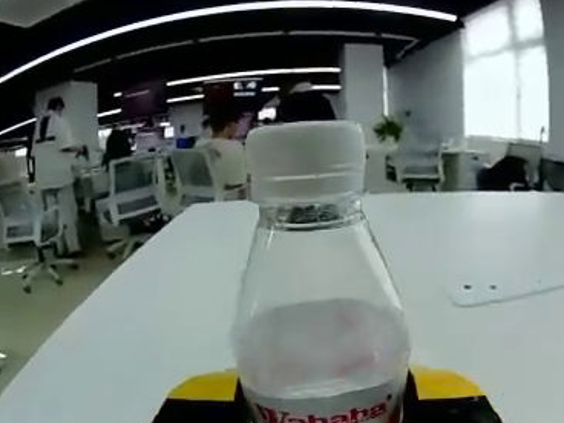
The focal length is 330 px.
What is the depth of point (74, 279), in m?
2.085
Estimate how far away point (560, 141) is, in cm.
233.6
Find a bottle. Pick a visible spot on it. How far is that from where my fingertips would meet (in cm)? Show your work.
Where the fingertips would meet: at (309, 359), depth ≈ 12.4 cm
Bottle: at (319, 334), depth ≈ 7.8 cm
Ahead = object depth - fingertip depth = 7.8 - 12.4 = -4.6 cm
Right of the fingertips ≈ 0.4 cm
Down from the fingertips ≈ -2.5 cm
Straight-line distance = √(ahead² + right² + down²) = √((-4.6)² + 0.4² + (-2.5)²) = 5.3 cm
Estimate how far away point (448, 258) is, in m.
0.441
